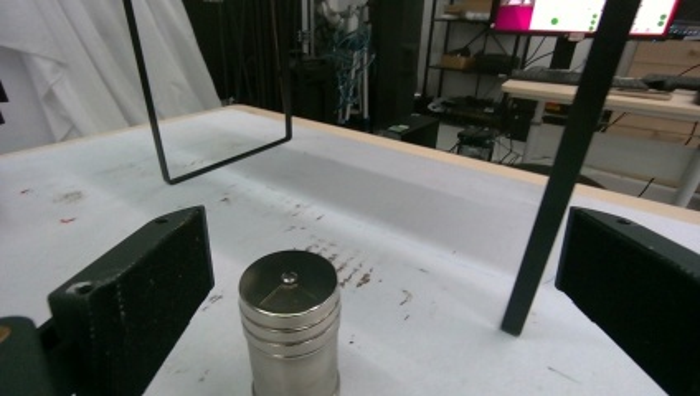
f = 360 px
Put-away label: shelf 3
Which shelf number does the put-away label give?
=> The label gives shelf 3.
Need depth of the canister located at column 289, row 324 from the camera.
=> Approximately 13.1 centimetres.
Let me know how far beyond the spot at column 659, row 301 the spot at column 28, row 205 sits along the viewing direction.
=> Approximately 27.6 centimetres.
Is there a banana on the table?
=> No
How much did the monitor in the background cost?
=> I can't tell the monitor's price from a photo.
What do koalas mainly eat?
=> Eucalyptus leaves
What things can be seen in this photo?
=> Metal canister, black frame, gripper fingers, table, monitor, shelves, white cloth
